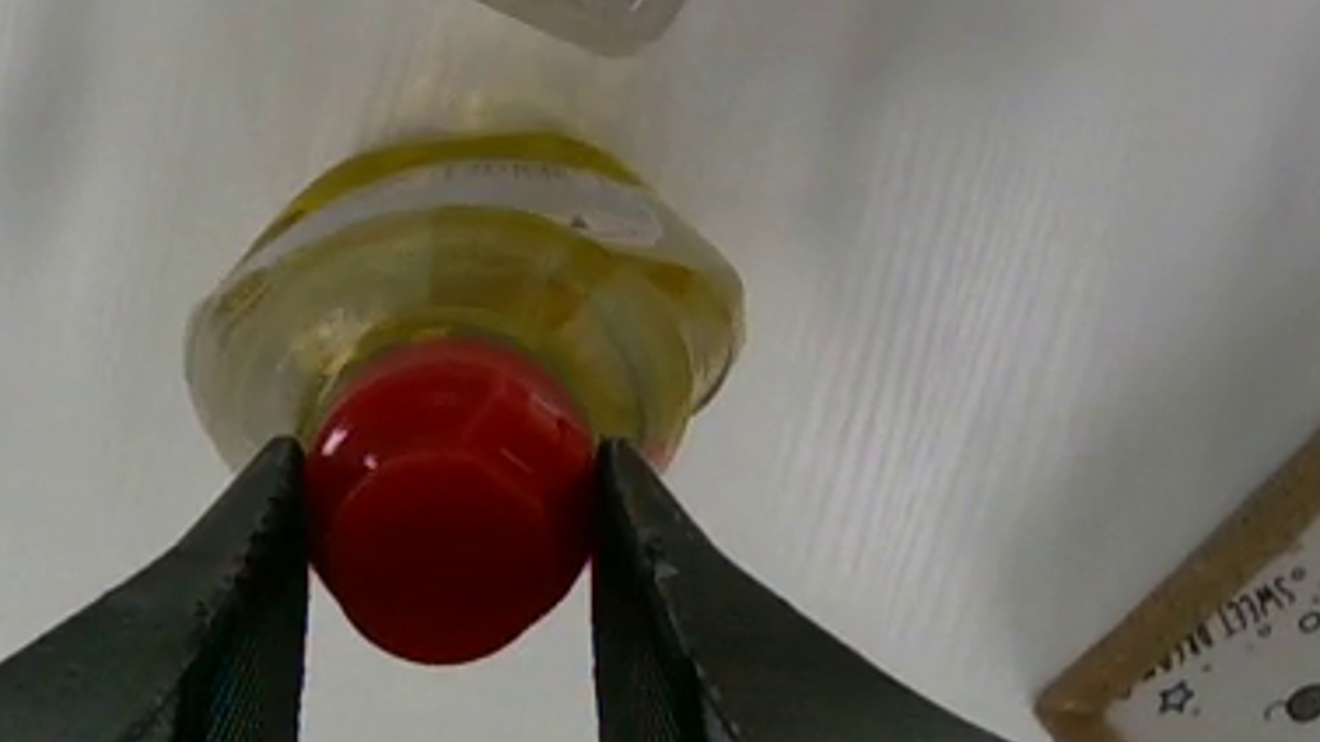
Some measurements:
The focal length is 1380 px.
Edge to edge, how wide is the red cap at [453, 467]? 0.027m
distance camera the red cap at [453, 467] 0.124m
